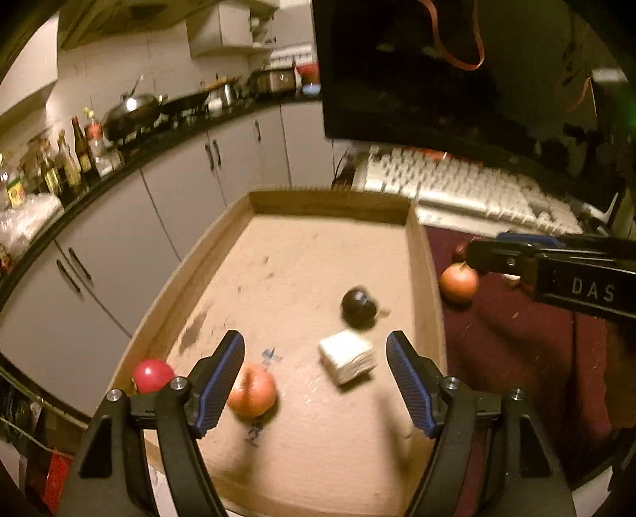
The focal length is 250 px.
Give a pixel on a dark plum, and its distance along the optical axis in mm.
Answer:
(358, 307), 174 mm

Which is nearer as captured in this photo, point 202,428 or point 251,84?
point 202,428

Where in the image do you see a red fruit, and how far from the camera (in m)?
(153, 375), 0.128 m

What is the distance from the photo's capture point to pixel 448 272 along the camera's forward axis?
191 mm

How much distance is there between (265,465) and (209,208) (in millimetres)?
1093

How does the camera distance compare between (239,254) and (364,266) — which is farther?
(239,254)

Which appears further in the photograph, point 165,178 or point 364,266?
point 165,178

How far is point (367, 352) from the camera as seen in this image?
140 millimetres

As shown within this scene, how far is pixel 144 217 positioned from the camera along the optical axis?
692 millimetres

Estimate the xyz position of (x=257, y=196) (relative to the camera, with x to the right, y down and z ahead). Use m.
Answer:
(-0.073, -0.092, 0.296)

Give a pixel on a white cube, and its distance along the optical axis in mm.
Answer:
(348, 356), 137 mm

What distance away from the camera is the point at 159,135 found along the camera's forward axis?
2.676 ft

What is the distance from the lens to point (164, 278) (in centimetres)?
83.8

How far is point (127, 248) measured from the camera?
0.647 meters

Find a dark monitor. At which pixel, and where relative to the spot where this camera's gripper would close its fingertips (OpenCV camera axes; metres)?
[437, 80], offset (0.191, -0.329, 0.130)

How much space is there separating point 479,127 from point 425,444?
1.461 feet

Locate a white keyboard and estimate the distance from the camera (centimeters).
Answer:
(456, 186), 30.1 centimeters

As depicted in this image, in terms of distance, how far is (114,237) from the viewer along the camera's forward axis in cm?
58.4

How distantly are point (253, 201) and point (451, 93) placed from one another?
1.160ft

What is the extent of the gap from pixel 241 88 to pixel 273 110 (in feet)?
1.456

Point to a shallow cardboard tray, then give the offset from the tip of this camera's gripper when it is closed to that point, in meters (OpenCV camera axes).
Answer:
(329, 203), offset (0.018, -0.113, 0.155)

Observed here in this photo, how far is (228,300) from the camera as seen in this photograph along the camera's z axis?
20.9 centimetres

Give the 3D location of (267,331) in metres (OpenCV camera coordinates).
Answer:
(-0.037, 0.049, 0.183)
